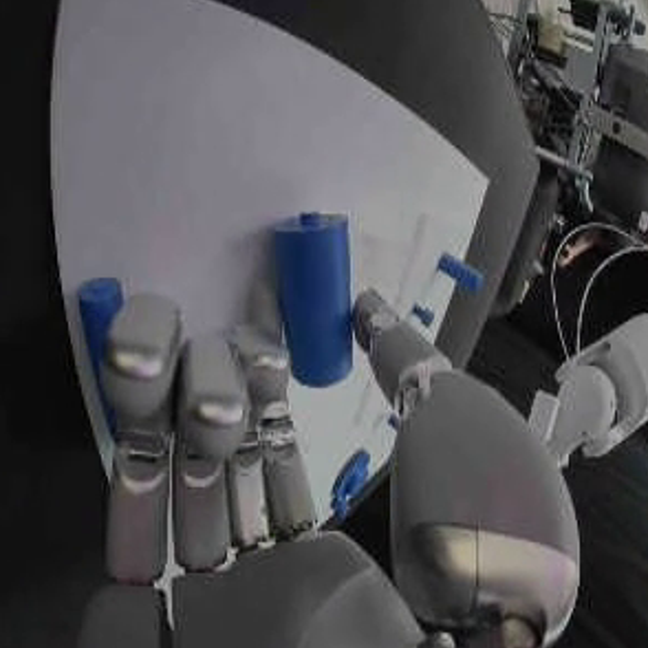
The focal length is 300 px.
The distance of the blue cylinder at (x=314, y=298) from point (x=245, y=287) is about 31 mm.
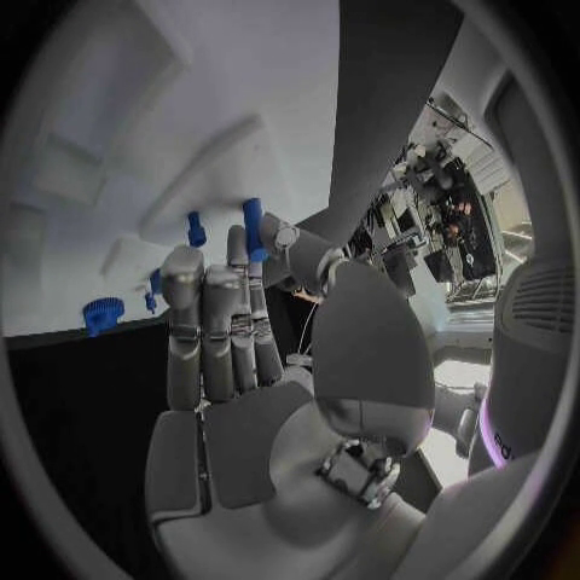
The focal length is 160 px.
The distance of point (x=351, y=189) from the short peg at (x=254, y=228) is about 160 mm.
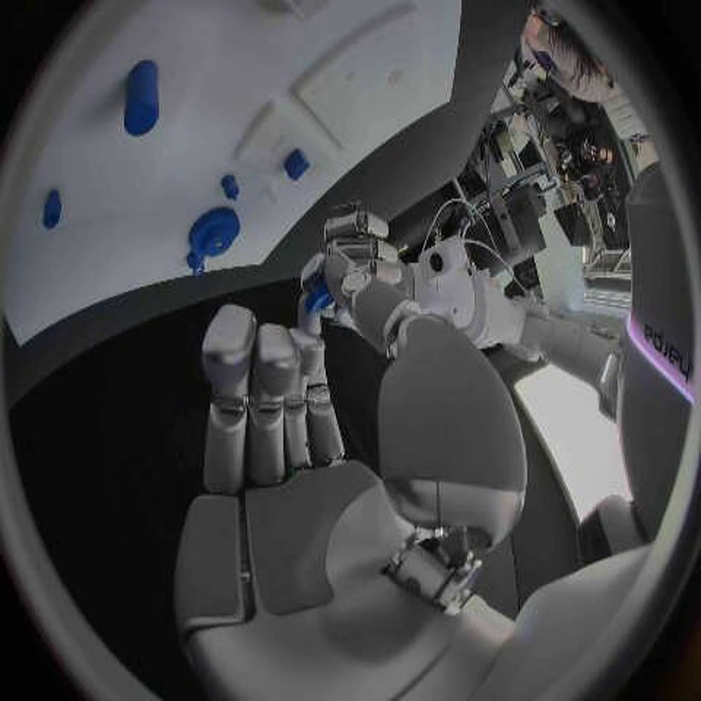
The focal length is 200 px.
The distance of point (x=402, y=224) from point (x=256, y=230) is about 1248 mm.
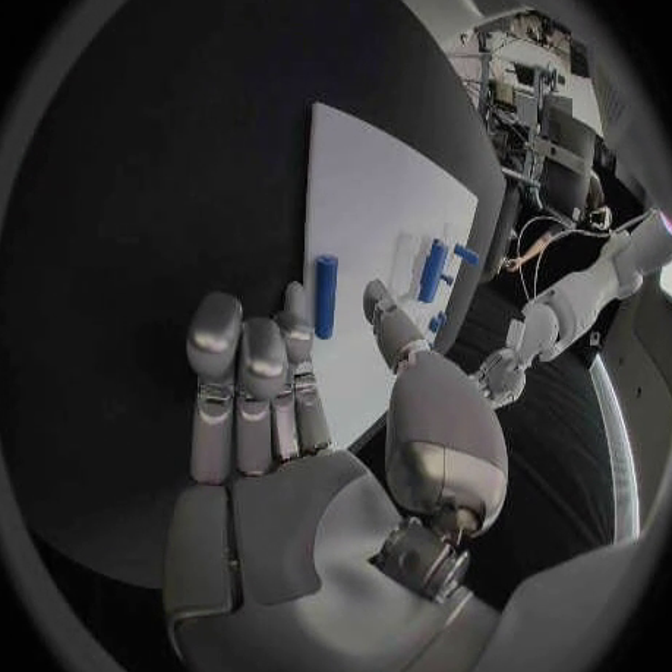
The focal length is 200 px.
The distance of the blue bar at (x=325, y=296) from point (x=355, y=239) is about 46 mm.
